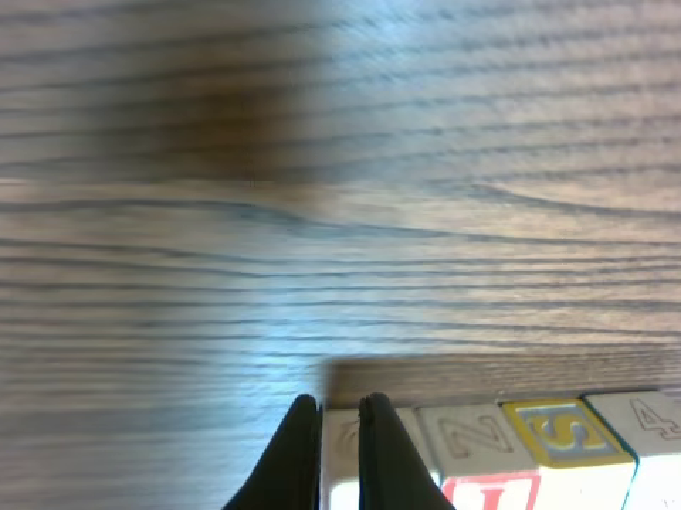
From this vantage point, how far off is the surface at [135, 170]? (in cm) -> 11.6 cm
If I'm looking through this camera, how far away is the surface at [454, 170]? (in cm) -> 12.6 cm
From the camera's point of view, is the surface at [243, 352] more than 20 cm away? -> no
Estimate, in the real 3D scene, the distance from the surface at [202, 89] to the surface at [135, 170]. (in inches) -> 1.1 in
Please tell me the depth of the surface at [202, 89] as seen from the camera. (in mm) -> 111 mm
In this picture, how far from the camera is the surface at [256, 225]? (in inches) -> 4.9 in
